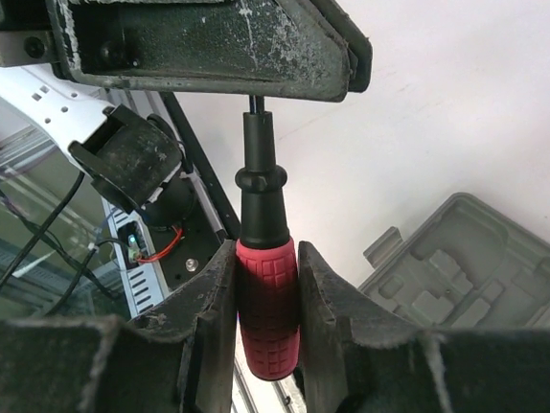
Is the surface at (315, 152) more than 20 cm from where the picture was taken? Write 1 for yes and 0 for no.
1
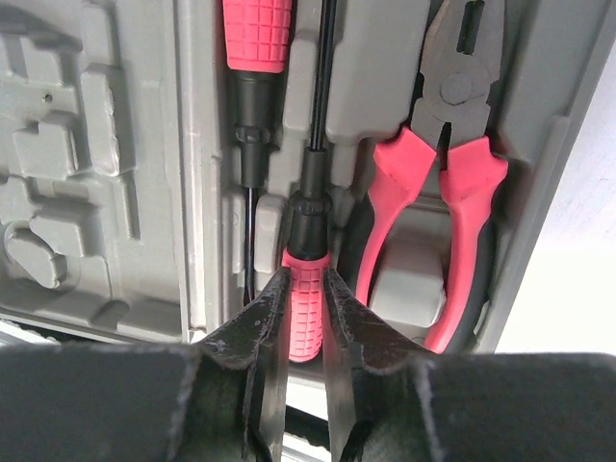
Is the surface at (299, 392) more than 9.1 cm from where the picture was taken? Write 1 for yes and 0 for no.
1
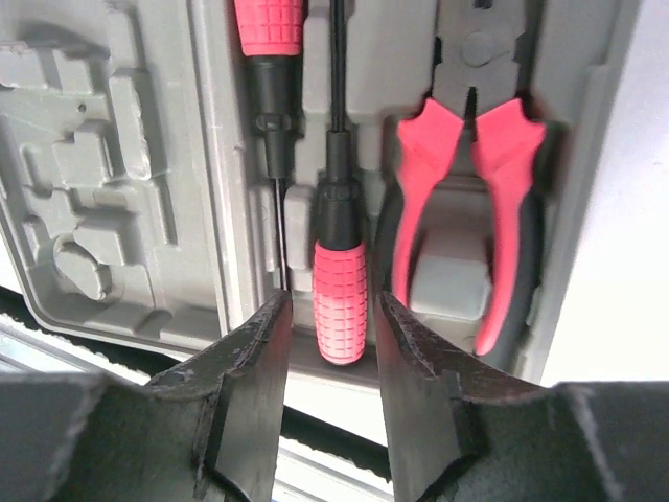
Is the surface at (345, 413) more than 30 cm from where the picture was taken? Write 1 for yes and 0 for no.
0
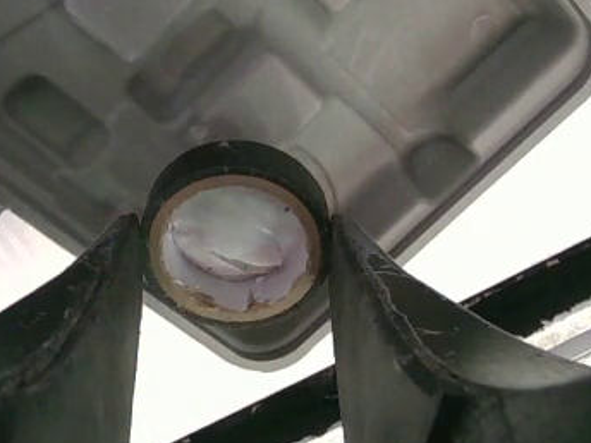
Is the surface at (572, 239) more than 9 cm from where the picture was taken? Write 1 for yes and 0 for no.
1
